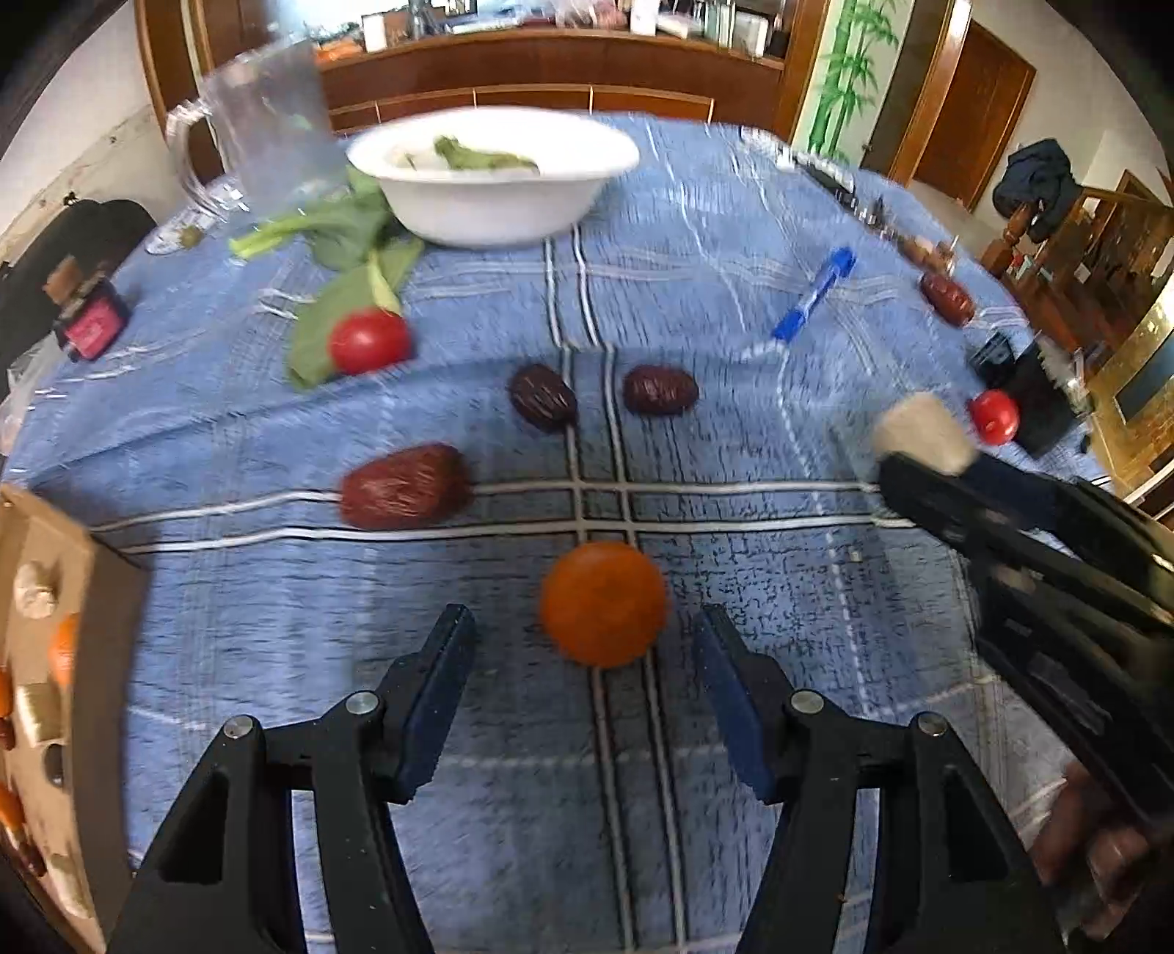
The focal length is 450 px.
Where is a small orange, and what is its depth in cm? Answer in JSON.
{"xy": [605, 601], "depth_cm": 10.9}
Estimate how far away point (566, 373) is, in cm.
16.4
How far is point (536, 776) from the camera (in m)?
0.108
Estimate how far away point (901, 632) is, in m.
0.128
